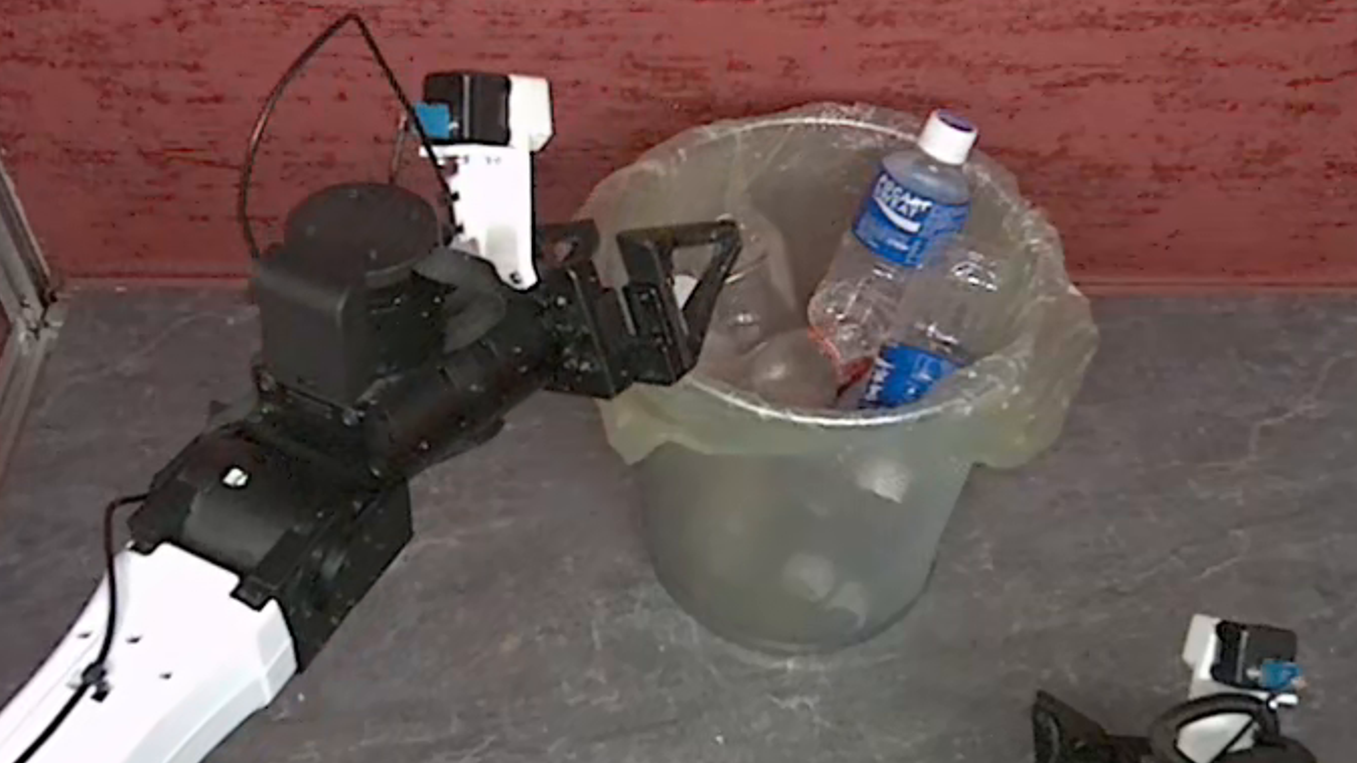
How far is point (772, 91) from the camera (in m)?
1.109
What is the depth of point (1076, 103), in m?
1.114
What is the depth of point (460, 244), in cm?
62.5
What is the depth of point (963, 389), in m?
0.802
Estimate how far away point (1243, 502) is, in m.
1.106
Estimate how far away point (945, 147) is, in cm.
88.2
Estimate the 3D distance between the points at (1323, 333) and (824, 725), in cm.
57.0
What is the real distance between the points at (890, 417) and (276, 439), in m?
0.345
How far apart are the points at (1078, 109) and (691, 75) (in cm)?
29.9
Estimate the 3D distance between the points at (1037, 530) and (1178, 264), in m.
0.316
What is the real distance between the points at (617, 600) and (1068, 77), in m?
0.515
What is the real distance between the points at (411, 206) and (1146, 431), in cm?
77.5
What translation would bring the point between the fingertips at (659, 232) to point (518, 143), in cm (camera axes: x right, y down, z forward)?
-6.0, -2.6, -8.8
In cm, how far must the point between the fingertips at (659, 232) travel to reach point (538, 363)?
11.6
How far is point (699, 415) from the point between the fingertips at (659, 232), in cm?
13.4
